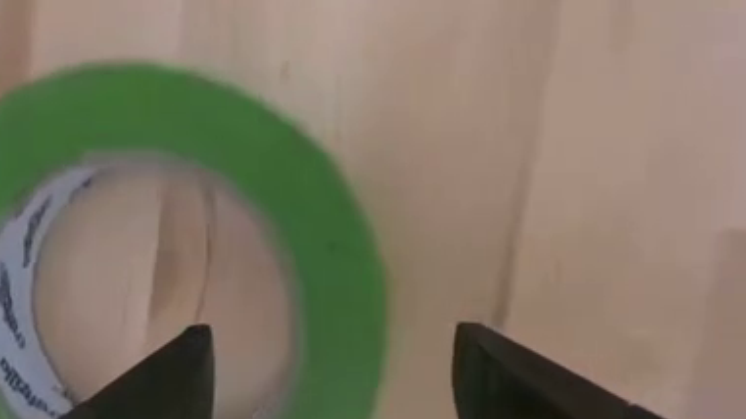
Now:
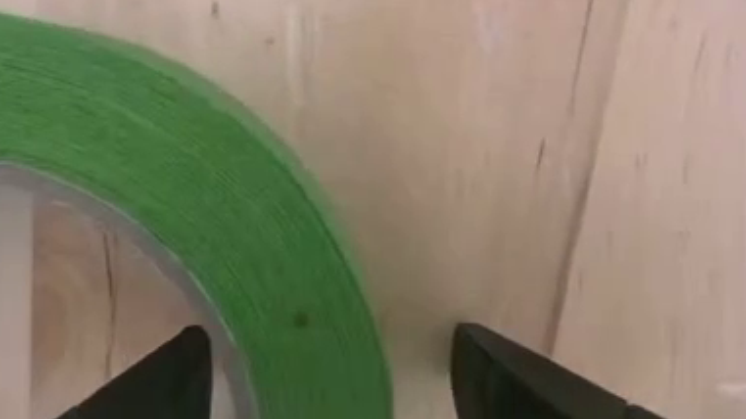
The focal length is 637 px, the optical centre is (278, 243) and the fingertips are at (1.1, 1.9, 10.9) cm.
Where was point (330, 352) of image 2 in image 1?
[350, 267]
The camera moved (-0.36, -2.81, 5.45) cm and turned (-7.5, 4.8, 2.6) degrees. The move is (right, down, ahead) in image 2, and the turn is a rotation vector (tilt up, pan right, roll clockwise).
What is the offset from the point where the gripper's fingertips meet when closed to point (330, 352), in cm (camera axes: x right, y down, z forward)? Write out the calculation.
In image 1: (350, 267)
Lens distortion: small
Corrected for the turn = (350, 267) rotated by (7.5, -4.8, -2.6) degrees = (296, 181)
Parallax in y = 181 - 352 = -171 px
Pixels from centre = 181 - 243 = -62 px
Depth = (focal length * move down - pixels from centre * move ahead) / parallax = (637 * (-2.81) - (-62) * 5.45) / (-171) = (-1789.97 - (-337.9)) / (-171) = -1452.07 / (-171) = 8.5 cm
Right of the camera = (x - centre x) * depth / focal length = (330 - 278) * 8.5 / 637 = 0.7 cm
Down from the camera = (y - centre y) * depth / focal length = (352 - 243) * 8.5 / 637 = 1.5 cm
From the fingertips = (right, down, depth) - fingertips = (0.7, 1.5, 8.5) - (1.1, 1.9, 10.9) = (-0.4, -0.4, -2.4) cm
Between the fingers? maybe
